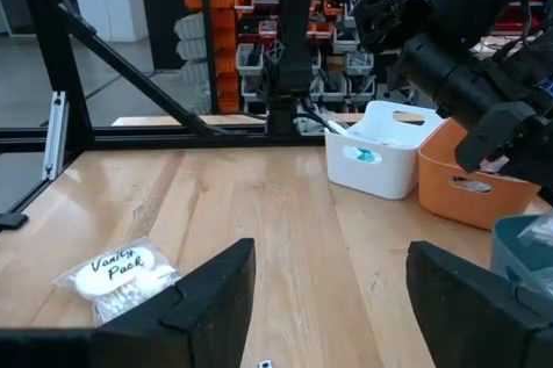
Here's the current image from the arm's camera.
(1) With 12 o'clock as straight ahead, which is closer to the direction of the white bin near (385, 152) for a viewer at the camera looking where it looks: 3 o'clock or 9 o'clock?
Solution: 3 o'clock
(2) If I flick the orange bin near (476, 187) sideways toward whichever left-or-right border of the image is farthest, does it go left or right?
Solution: left
